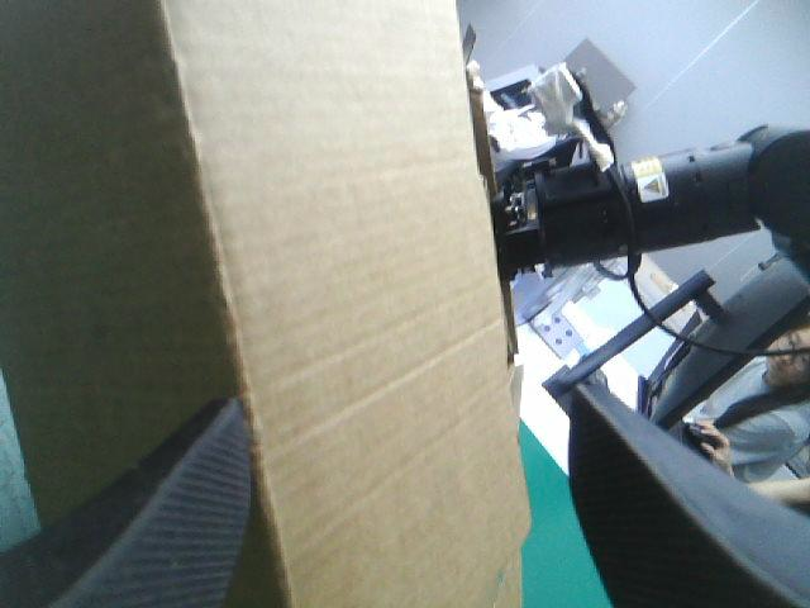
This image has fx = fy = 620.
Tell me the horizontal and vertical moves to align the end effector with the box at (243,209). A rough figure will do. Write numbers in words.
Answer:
Thirty-one millimetres to the left / forty-two millimetres up
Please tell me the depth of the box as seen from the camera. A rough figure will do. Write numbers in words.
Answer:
One hundred seventeen millimetres
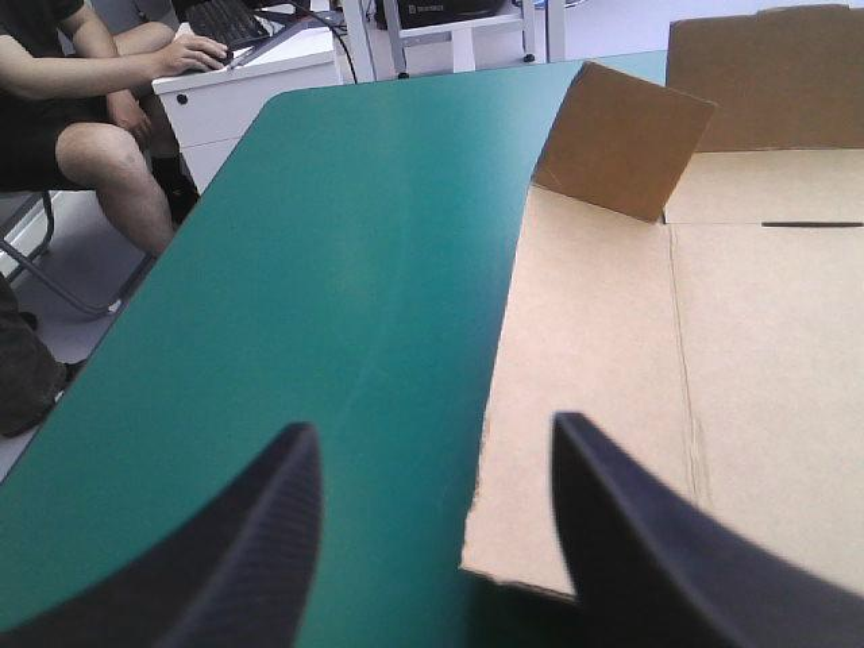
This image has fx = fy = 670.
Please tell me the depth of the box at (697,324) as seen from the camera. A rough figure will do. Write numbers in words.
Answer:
Three hundred seventy-eight millimetres
